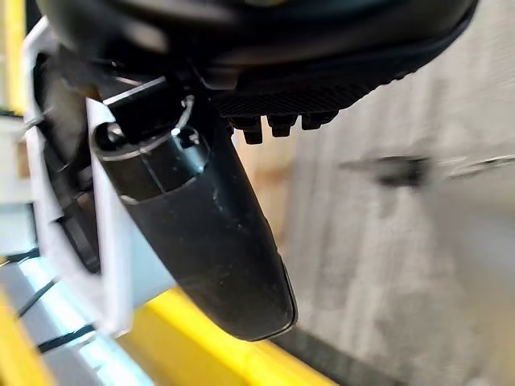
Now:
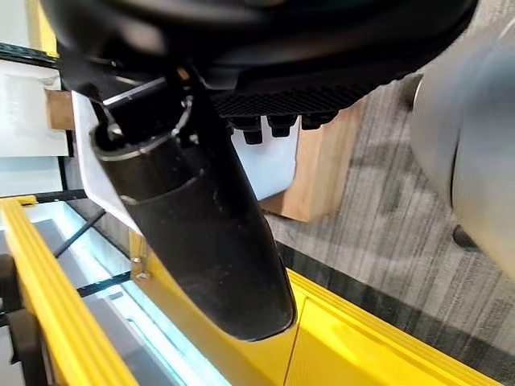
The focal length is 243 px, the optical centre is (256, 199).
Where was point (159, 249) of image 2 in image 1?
on the gripper
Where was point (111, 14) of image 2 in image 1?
on the gripper
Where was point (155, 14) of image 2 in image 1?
on the gripper
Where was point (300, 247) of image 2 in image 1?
hidden
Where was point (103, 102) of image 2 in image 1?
on the gripper
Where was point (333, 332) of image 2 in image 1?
out of view
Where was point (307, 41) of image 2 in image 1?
on the gripper
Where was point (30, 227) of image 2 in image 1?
out of view
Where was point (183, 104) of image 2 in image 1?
on the gripper
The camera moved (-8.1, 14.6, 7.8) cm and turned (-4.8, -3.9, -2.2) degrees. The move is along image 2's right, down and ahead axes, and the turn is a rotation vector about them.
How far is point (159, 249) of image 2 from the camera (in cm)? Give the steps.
Match in image 1: it moves with the camera, so can't triangulate
Depth ≈ 7.7 cm
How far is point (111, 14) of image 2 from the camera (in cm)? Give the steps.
Match in image 1: it moves with the camera, so can't triangulate
Depth ≈ 4.3 cm
